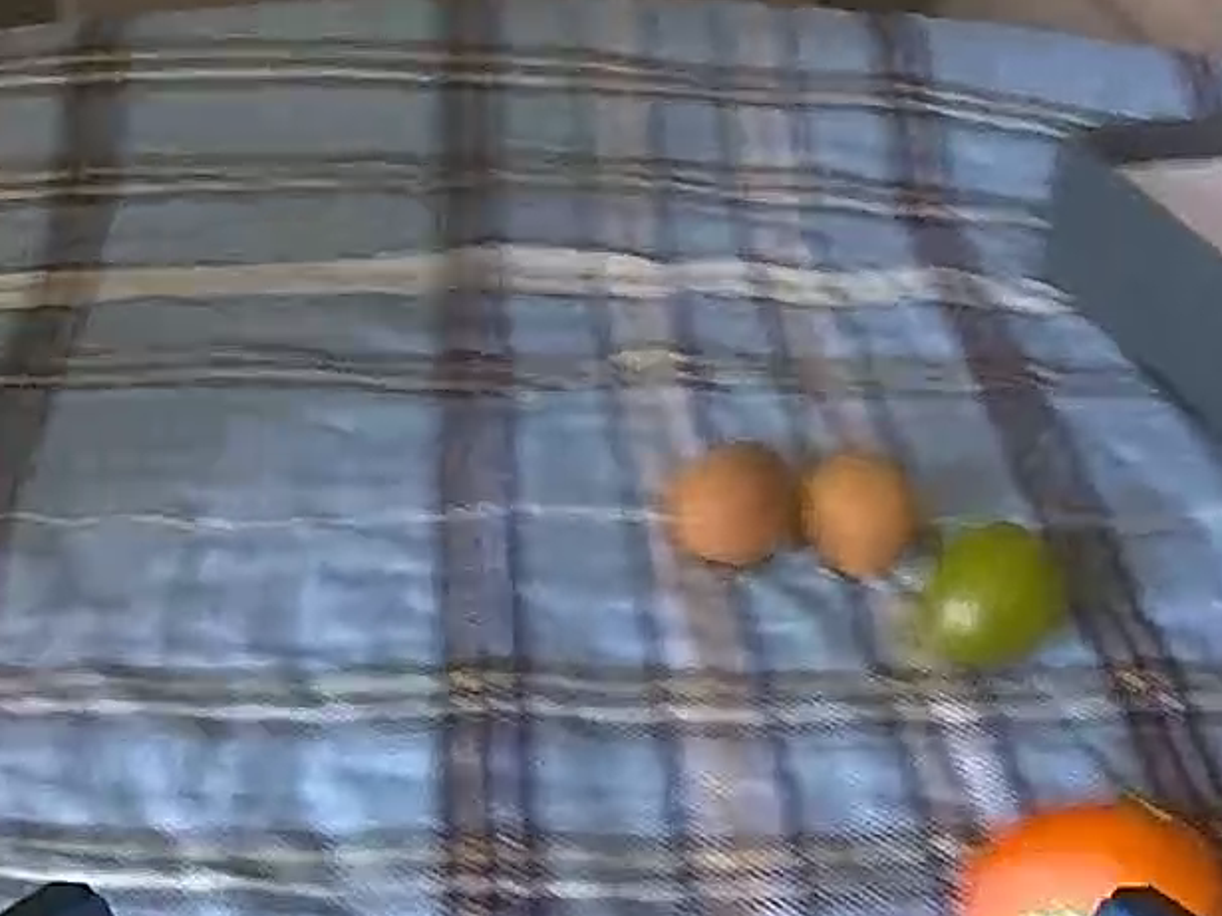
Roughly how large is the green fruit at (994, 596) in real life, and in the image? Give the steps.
True size: about 2.8 cm
Edge pixels: (962, 664), (1028, 528)
Size in the image = sqrt((1028 - 962)^2 + (664 - 528)^2) = 151 px
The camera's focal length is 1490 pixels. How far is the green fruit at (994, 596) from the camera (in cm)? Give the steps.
Depth = focal length * true size / size in the image = 1490 * 2.8 / 151 = 27.6 cm
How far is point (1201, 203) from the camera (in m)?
0.378
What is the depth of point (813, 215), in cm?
39.2
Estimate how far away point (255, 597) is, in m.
0.278
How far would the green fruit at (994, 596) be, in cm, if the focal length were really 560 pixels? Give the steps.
Depth = focal length * true size / size in the image = 560 * 2.8 / 151 = 10.4 cm
